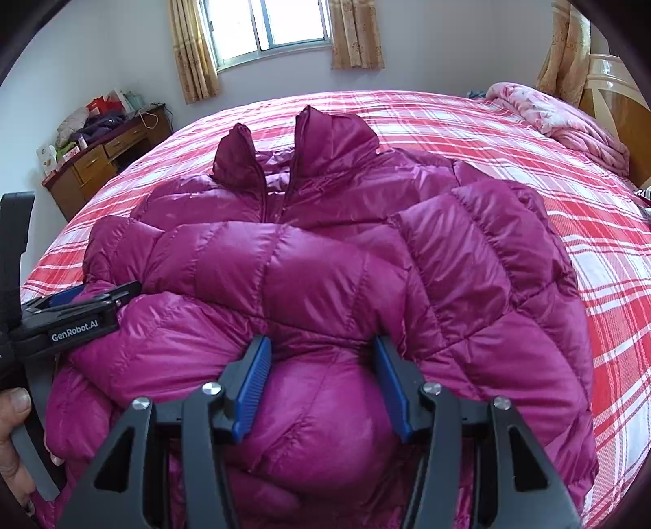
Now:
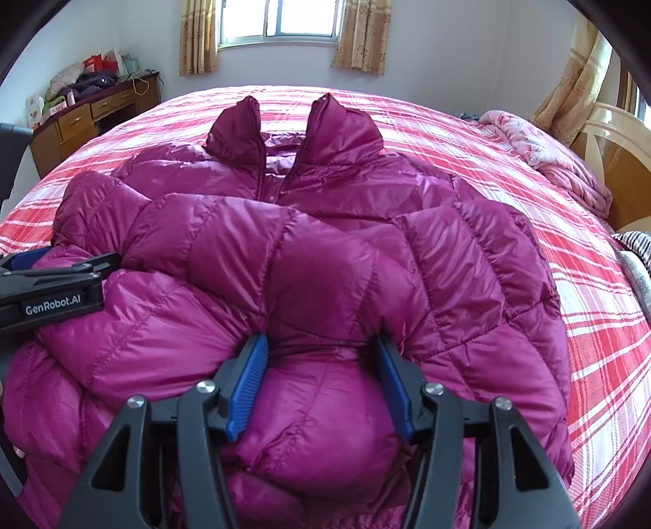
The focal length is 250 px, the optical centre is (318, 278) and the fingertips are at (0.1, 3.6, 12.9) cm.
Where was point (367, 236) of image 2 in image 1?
[364, 240]
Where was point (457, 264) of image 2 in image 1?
[455, 254]
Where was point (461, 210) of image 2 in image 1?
[458, 196]
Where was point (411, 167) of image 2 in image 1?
[409, 160]
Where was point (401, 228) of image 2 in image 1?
[395, 226]
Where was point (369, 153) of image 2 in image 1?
[366, 154]
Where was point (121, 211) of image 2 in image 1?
[138, 245]
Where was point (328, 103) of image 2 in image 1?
[309, 115]
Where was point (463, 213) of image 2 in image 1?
[460, 198]
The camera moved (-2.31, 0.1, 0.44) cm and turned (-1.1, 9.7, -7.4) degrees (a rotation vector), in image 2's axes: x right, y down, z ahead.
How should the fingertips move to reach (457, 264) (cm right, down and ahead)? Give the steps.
In image 1: (455, 254)
Lens distortion: significant, but it mostly cancels in the depth
Corrected for the turn = (455, 254) rotated by (1.1, -9.7, 7.4) degrees = (406, 265)
Shift in x = 406 - 457 = -51 px
Pixels from centre = 406 - 318 = 88 px
Depth = (focal length * move right - pixels from centre * move ahead) / shift = (250 * (-2.31) - 88 * 0.44) / (-51) = (-577.5 - 38.72) / (-51) = -616.22 / (-51) = 12.1 cm
Right of the camera ~ 7.6 cm
Down from the camera ~ -0.7 cm
From the fingertips = (right, down, depth) - fingertips = (7.6, -0.7, 12.1) - (0.1, 3.6, 12.9) = (7.5, -4.3, -0.8) cm
Would closing now pinch that exact spot? no
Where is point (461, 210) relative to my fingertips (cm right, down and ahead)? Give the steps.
In image 1: (458, 196)
Lens distortion: significant, but it mostly cancels in the depth
Corrected for the turn = (458, 196) rotated by (1.1, -9.7, 7.4) degrees = (416, 212)
Shift in x = 416 - 461 = -45 px
Pixels from centre = 416 - 318 = 98 px
Depth = (focal length * move right - pixels from centre * move ahead) / shift = (250 * (-2.31) - 98 * 0.44) / (-45) = (-577.5 - 43.12) / (-45) = -620.62 / (-45) = 13.8 cm
Right of the camera ~ 9.2 cm
Down from the camera ~ -4.3 cm
From the fingertips = (right, down, depth) - fingertips = (9.2, -4.3, 13.8) - (0.1, 3.6, 12.9) = (9.1, -7.9, 0.9) cm
Would closing now pinch that exact spot? no
